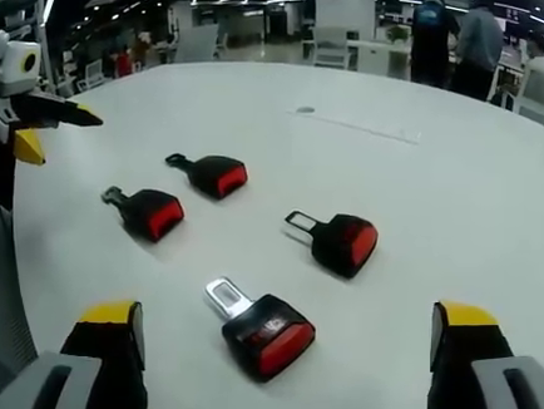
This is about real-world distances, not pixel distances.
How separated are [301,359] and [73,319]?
0.21m

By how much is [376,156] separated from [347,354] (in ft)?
1.13

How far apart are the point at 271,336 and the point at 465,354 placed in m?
0.12

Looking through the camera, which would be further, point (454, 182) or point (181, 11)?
point (181, 11)

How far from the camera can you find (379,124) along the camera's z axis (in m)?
0.55

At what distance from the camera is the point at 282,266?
24.6cm

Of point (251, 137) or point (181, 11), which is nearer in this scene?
point (251, 137)

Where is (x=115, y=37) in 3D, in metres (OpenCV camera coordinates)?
(-3.305, -3.460, 4.032)

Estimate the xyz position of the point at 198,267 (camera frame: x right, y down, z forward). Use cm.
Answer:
(-7.1, 6.2, 24.7)

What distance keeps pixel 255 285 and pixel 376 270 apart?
4.55 inches

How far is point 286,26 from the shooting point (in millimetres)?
4754

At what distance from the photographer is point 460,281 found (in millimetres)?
210

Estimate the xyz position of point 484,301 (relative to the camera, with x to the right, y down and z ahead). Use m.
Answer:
(0.206, 0.098, 0.185)

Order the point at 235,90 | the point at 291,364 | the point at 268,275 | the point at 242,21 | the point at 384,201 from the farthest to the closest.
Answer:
the point at 242,21, the point at 235,90, the point at 384,201, the point at 268,275, the point at 291,364

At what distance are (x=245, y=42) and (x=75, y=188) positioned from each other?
5352 millimetres

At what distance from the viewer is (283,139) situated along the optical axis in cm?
48.8

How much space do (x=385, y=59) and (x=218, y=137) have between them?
329.7 cm

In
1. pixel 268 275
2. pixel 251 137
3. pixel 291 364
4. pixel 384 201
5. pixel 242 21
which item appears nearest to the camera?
pixel 291 364

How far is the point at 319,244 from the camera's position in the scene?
23.9 cm

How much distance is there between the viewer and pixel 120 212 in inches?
11.27

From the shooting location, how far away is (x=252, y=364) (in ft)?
0.50

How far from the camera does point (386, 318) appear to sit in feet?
0.63

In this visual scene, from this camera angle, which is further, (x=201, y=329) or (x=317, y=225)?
(x=317, y=225)
